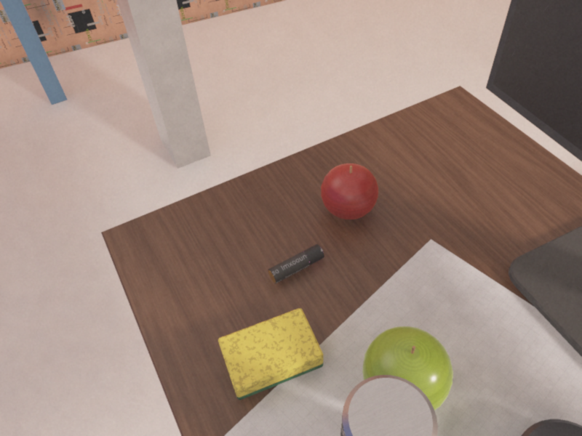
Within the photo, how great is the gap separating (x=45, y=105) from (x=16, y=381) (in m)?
1.243

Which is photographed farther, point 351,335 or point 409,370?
point 351,335

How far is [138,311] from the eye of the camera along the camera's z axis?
1.839 ft

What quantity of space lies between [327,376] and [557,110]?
0.355 meters

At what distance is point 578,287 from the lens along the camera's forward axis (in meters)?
0.542

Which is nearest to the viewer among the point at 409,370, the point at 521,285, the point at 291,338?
the point at 409,370

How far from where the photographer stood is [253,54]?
2328 mm

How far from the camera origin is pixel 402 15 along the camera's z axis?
8.172 feet

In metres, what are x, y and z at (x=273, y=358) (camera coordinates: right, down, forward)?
(-0.017, 0.135, 0.489)

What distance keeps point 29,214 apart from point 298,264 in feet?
4.847

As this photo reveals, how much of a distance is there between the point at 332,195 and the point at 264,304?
0.488ft

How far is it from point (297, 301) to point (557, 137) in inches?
12.77

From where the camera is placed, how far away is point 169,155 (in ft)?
6.244

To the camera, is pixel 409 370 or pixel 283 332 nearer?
pixel 409 370

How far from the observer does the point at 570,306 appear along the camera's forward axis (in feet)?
1.733

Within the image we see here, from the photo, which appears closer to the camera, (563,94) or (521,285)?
(563,94)

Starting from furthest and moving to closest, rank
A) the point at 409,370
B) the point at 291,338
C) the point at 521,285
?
the point at 521,285 > the point at 291,338 > the point at 409,370

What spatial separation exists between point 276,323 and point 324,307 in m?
0.066

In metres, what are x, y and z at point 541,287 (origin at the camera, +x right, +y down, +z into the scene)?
(0.268, 0.074, 0.544)

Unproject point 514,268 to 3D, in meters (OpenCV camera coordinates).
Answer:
(0.247, 0.056, 0.561)

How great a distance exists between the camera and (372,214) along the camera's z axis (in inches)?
25.06

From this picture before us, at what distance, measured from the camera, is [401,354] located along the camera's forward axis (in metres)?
0.436

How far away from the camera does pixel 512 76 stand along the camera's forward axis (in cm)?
55.6
